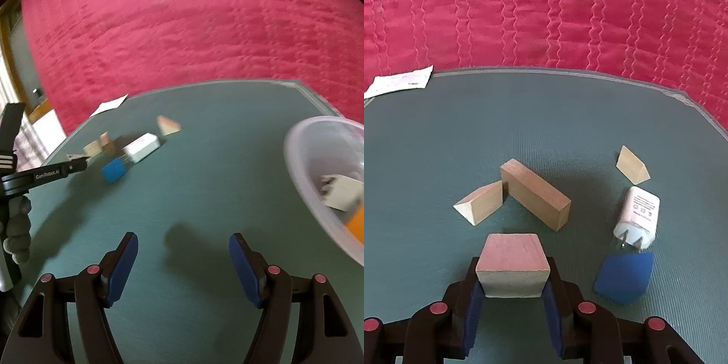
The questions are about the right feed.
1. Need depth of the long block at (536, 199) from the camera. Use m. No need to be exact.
0.16 m
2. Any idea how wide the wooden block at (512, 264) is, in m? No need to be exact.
0.03 m
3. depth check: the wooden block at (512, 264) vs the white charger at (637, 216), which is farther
The white charger
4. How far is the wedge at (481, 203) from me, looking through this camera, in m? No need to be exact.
0.16 m
